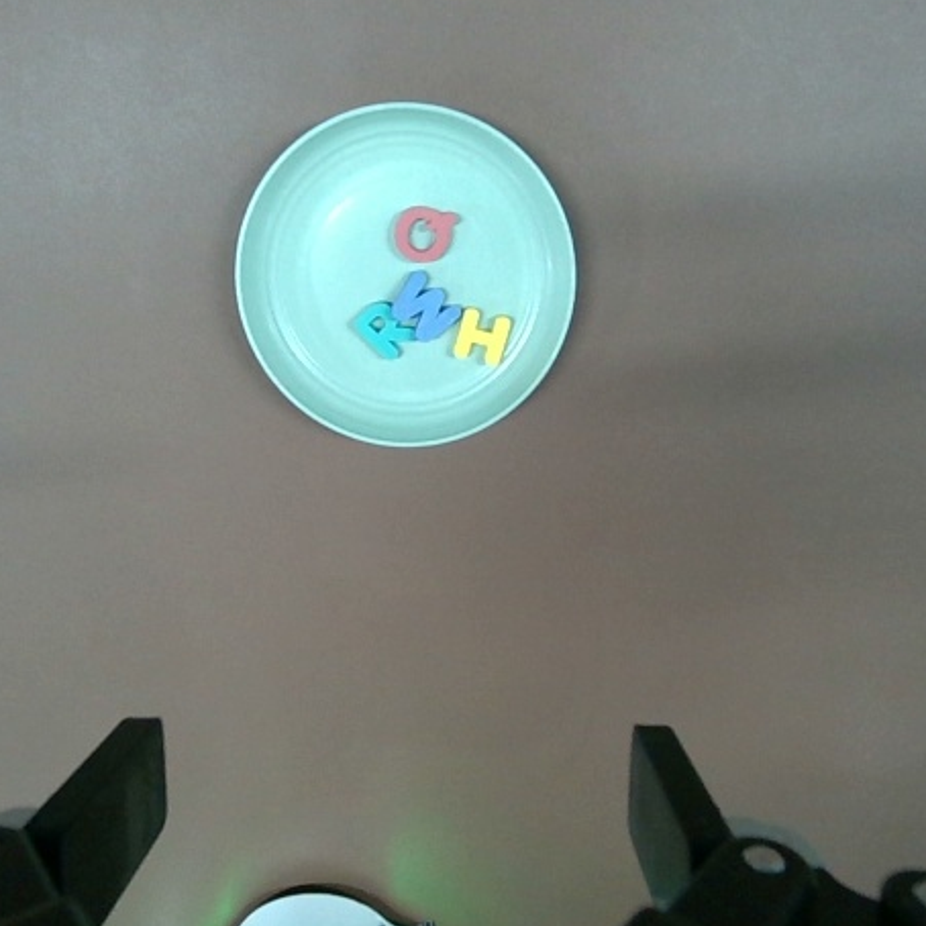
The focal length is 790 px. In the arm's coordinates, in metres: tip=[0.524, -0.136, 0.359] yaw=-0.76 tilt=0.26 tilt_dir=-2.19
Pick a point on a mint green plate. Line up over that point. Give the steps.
Mint green plate: pixel (317, 262)
Spot straight below the gripper: (409, 371)
Error right in the image ≈ -0.054 m
Error up in the image ≈ 0.070 m
Image right, in the arm's axes = (cos(yaw), sin(yaw)) = (cos(-0.76), sin(-0.76)) = (0.725, -0.689)
Image up, in the arm's axes = (-sin(yaw), cos(yaw)) = (0.689, 0.725)
Move = error right * image right + error up * image up = -0.054 * (0.725, -0.689) + 0.070 * (0.689, 0.725) = (0.009, 0.088) m
Target = tip + move = (0.524, -0.136) + (0.009, 0.088) = (0.533, -0.048) m
Distance to move = sqrt(0.009^2 + 0.088^2) = 0.088 m
Already lined up (within 0.02 m)? 0.088 >= 0.02, so no
